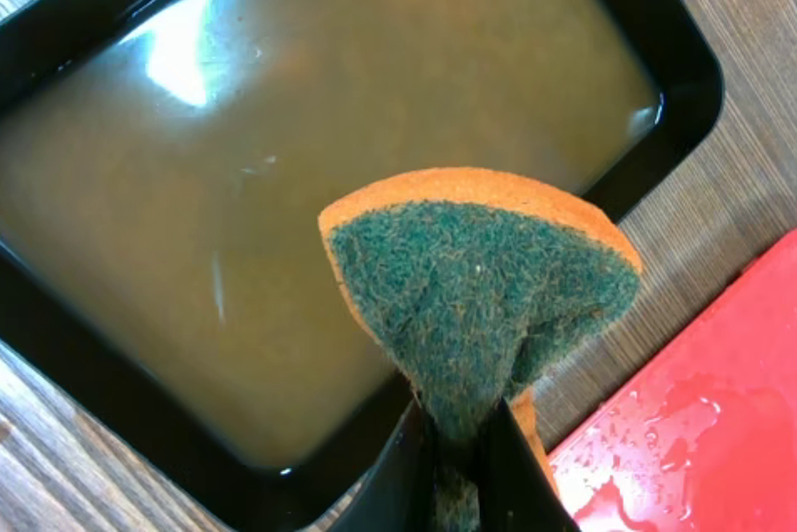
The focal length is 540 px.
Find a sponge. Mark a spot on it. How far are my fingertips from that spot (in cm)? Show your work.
Where the fingertips would meet: at (455, 424), depth ≈ 9.5 cm
Sponge: at (487, 270), depth ≈ 8.1 cm
Forward = object depth − fingertip depth = 8.1 − 9.5 = -1.4 cm
Right of the fingertips ≈ 0.5 cm
Down from the fingertips ≈ -2.8 cm
Total distance = √(forward² + right² + down²) = √((-1.4)² + 0.5² + (-2.8)²) = 3.2 cm
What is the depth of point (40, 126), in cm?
19.1
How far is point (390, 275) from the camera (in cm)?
8.2
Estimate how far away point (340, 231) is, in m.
0.083
